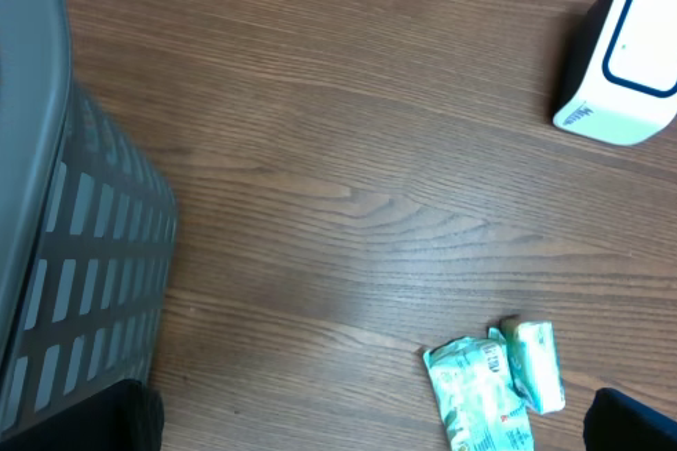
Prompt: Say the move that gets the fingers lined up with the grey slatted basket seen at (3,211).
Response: left by 109 millimetres, up by 24 millimetres

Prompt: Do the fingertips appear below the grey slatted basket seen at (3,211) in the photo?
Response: yep

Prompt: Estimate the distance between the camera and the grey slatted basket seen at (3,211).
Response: 133 millimetres

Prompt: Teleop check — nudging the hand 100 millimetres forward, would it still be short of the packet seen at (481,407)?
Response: yep

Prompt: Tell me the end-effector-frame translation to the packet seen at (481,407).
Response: right by 97 millimetres, down by 219 millimetres, forward by 215 millimetres

